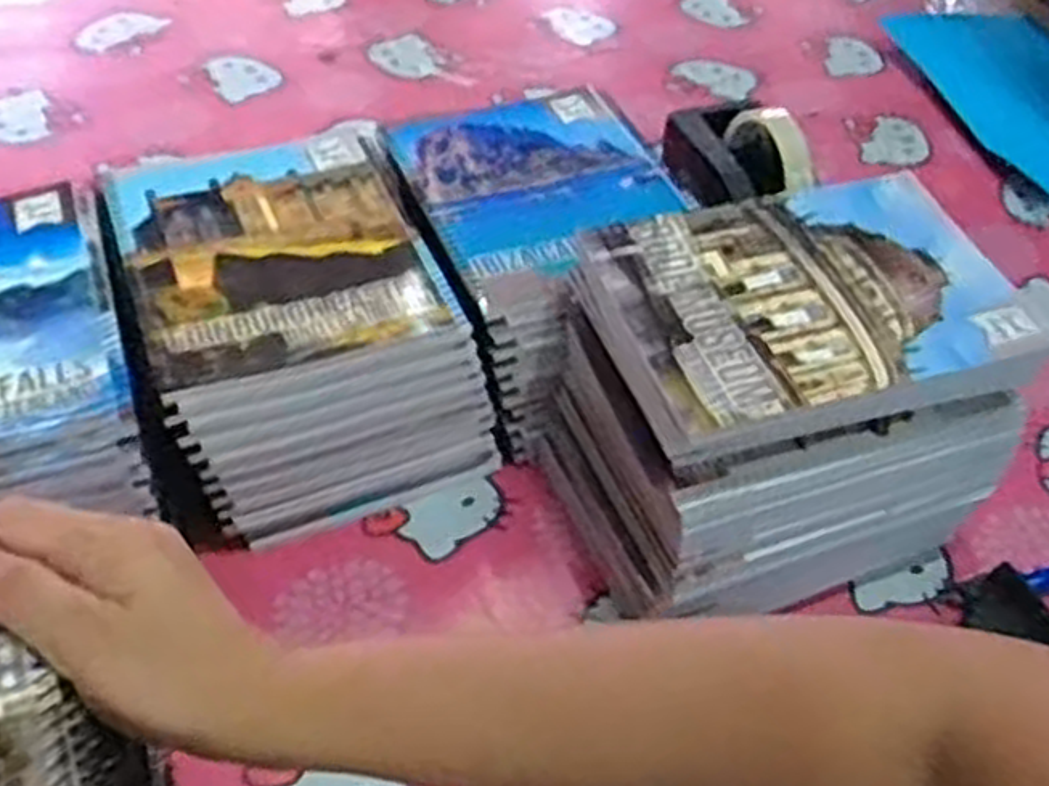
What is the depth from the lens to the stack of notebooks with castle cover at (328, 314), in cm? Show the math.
Opposite edges: (237, 153), (349, 520)
Physical span across the view ≈ 22.5 cm
Span in the image = √((349 − 237)² + (520 − 153)²) = 384 px
Focal length ≈ 1120 px
Depth = focal length × physical span ÷ span in the image = 1120 × 22.5 ÷ 384 = 65.6 cm
